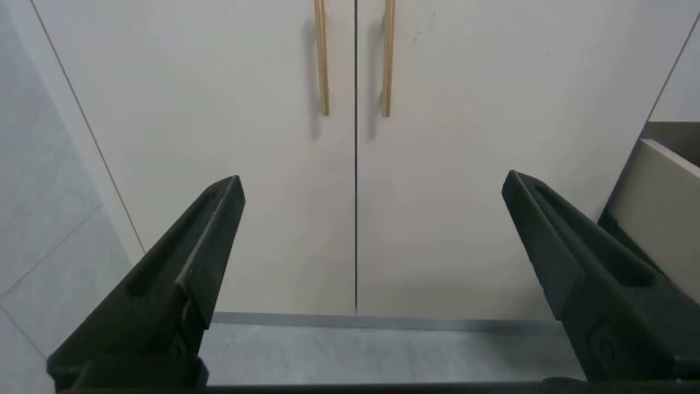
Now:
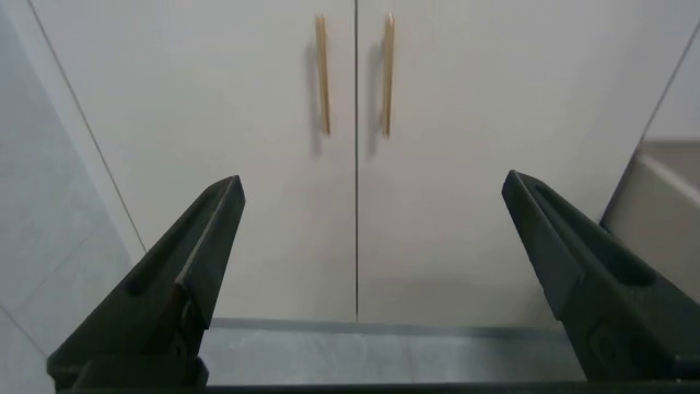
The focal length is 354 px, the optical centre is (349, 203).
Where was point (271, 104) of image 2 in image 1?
[269, 87]
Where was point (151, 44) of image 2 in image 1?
[145, 24]
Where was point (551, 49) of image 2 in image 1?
[554, 30]
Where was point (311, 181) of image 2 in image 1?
[309, 168]
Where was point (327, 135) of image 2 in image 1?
[326, 118]
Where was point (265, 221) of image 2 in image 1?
[262, 210]
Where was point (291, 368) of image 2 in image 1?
[288, 363]
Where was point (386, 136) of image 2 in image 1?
[386, 118]
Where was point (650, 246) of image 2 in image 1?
[654, 233]
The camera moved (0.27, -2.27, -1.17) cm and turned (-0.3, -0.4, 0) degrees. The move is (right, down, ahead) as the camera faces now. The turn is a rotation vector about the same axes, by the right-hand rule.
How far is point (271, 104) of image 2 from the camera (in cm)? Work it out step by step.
Match in image 1: (269, 87)
Lens distortion: small
Corrected for the turn = (269, 87) rotated by (0.3, 0.4, 0) degrees = (271, 85)
Disparity in y = 85 − 104 = -19 px
Pixels from centre = 85 − 203 = -118 px
Depth = (focal length × move down − pixels from centre × move ahead) ÷ disparity = (354 × (-2.27) − (-118) × (-1.17)) ÷ (-19) = (-803.58 − 138.06) ÷ (-19) = -941.64 ÷ (-19) = 49.6 cm
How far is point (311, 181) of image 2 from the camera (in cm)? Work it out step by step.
Match in image 1: (309, 168)
Lens distortion: small
Corrected for the turn = (309, 168) rotated by (0.3, 0.4, 0) degrees = (311, 166)
Disparity in y = 166 − 181 = -15 px
Pixels from centre = 166 − 203 = -37 px
Depth = (focal length × move down − pixels from centre × move ahead) ÷ disparity = (354 × (-2.27) − (-37) × (-1.17)) ÷ (-15) = (-803.58 − 43.29) ÷ (-15) = -846.87 ÷ (-15) = 56.5 cm
